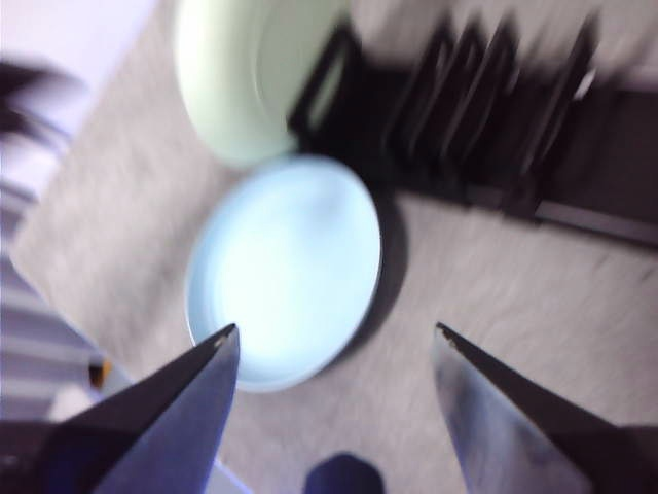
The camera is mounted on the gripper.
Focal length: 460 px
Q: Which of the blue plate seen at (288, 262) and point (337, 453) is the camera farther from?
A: blue plate seen at (288, 262)
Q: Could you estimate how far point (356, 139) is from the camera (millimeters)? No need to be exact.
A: 418
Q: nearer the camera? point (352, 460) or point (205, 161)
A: point (352, 460)
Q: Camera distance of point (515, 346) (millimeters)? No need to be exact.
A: 296
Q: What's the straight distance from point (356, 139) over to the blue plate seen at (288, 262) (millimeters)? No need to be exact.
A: 128
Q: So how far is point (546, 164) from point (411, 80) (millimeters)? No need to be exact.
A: 105
